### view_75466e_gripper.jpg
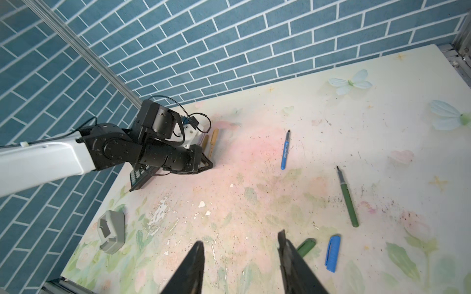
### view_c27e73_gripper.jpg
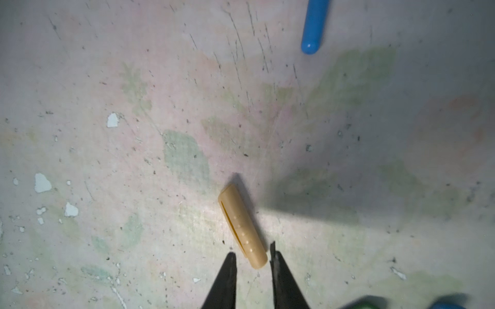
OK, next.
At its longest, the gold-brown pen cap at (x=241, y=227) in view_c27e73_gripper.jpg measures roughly 6.1 cm.
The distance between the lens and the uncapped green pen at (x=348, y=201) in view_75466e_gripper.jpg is 33.4 cm.
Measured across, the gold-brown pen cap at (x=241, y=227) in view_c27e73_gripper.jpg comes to 1.7 cm.
